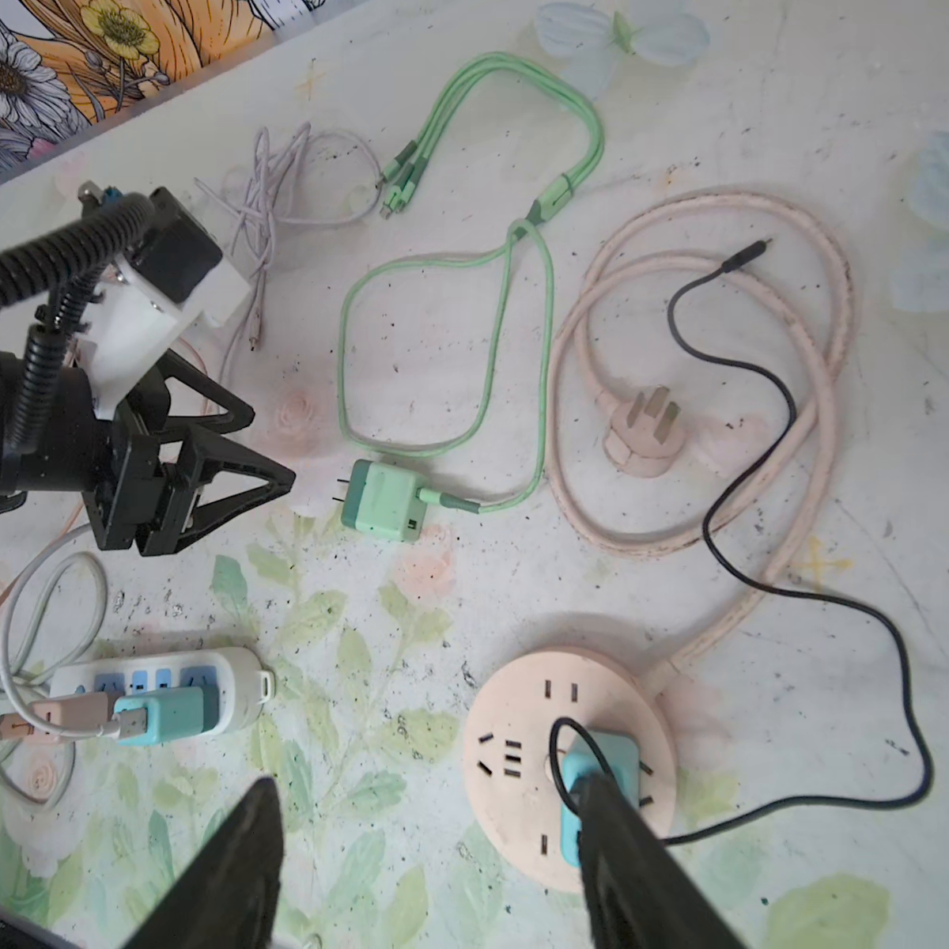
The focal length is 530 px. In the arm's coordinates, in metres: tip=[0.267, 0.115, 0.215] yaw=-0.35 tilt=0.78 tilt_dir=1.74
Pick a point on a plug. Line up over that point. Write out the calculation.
Plug: at (643, 443)
Going straight down, the gripper lands at: (590, 683)
Error right in the picture ≈ 0.031 m
Error up in the picture ≈ 0.106 m
Picture right, in the arm's axes = (cos(yaw), sin(yaw)) = (cos(-0.35), sin(-0.35)) = (0.939, -0.343)
Picture up, in the arm's axes = (-sin(yaw), cos(yaw)) = (0.343, 0.939)
Move = error right * picture right + error up * picture up = 0.031 * (0.939, -0.343) + 0.106 * (0.343, 0.939) = (0.065, 0.089) m
New position = tip + move = (0.267, 0.115) + (0.065, 0.089) = (0.332, 0.204) m
Distance to move = sqrt(0.065^2 + 0.089^2) = 0.110 m
Lined up before moving (within 0.02 m)? 0.110 >= 0.02, so no
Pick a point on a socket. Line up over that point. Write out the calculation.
Socket: at (553, 683)
Going straight down, the gripper lands at: (590, 683)
Error right in the picture ≈ -0.018 m
Error up in the picture ≈ 0.000 m
Picture right, in the arm's axes = (cos(yaw), sin(yaw)) = (cos(-0.35), sin(-0.35)) = (0.939, -0.343)
Picture up, in the arm's axes = (-sin(yaw), cos(yaw)) = (0.343, 0.939)
Move = error right * picture right + error up * picture up = -0.018 * (0.939, -0.343) + 0.000 * (0.343, 0.939) = (-0.017, 0.006) m
New position = tip + move = (0.267, 0.115) + (-0.017, 0.006) = (0.250, 0.121) m
Distance to move = sqrt((-0.017)^2 + 0.006^2) = 0.018 m
Lined up before moving (within 0.02 m)? 0.018 < 0.02, so yes
